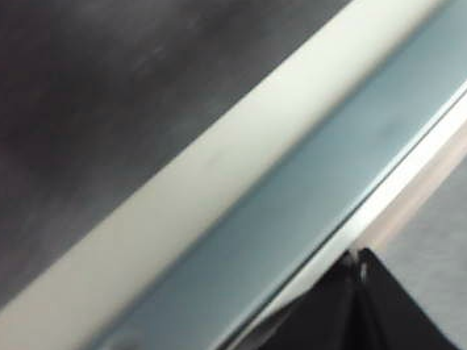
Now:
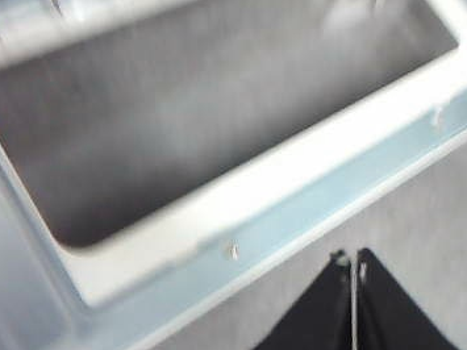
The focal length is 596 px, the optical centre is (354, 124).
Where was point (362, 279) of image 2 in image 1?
on the gripper
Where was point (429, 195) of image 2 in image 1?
[463, 191]
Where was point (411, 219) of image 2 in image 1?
[444, 228]
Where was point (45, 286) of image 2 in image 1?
out of view
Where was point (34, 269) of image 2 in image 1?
out of view
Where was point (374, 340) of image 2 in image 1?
on the gripper
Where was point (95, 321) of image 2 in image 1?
out of view
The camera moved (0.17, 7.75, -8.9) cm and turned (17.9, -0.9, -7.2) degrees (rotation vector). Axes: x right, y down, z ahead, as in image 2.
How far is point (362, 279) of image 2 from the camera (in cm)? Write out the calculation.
Same point in image 1: it moves with the camera, so can't triangulate
Depth by eye ≈ 10.4 cm
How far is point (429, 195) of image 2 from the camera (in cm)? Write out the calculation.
Same point in image 1: (463, 191)
Lens distortion: small
Corrected for the turn = (463, 191) rotated by (-17.9, 0.9, 7.2) degrees = (461, 409)
Shift in y = 409 − 195 = 214 px
Pixels from centre = 409 − 124 = 285 px
Depth = (focal length × move down − pixels from centre × move ahead) / shift = (596 × 7.75 − 285 × (-8.9)) / 214 = (4619 − (-2536.5)) / 214 = 7155.5 / 214 = 33.4 cm
